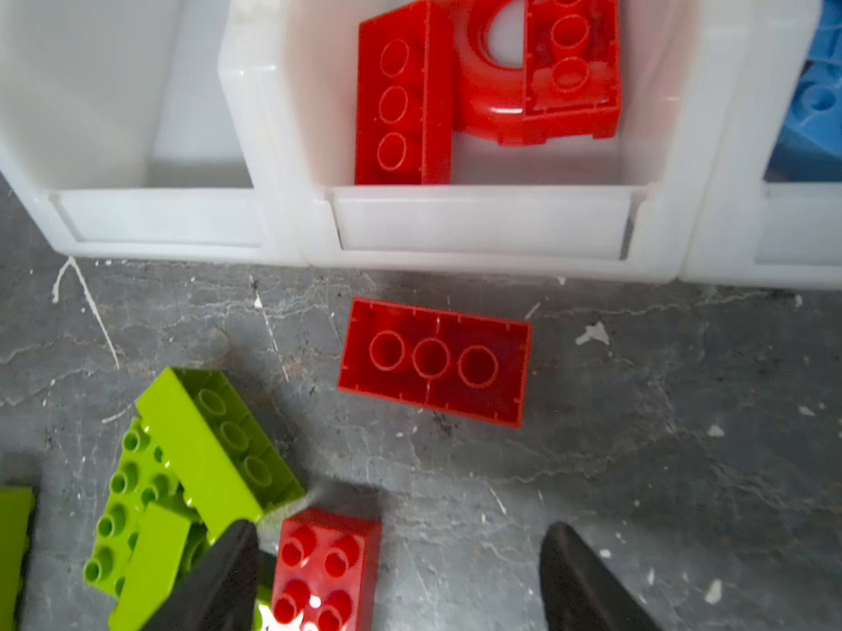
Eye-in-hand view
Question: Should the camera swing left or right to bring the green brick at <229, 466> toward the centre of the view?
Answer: Left

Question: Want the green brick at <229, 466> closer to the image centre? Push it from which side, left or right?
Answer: Left

